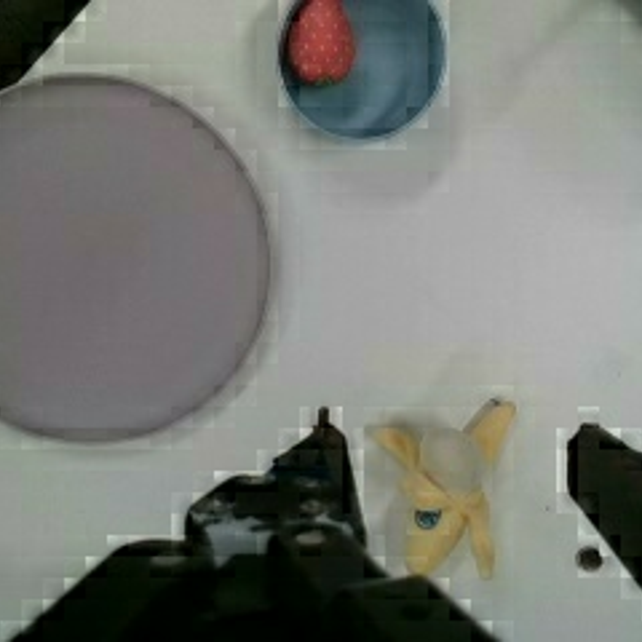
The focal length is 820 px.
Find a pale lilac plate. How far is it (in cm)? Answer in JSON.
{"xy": [86, 252], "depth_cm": 56.9}
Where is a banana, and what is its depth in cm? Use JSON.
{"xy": [445, 496], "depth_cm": 57.1}
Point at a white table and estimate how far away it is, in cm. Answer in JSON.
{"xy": [579, 268], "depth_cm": 58.1}
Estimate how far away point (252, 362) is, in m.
0.57
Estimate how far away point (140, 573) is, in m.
0.10
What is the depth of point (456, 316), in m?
0.58
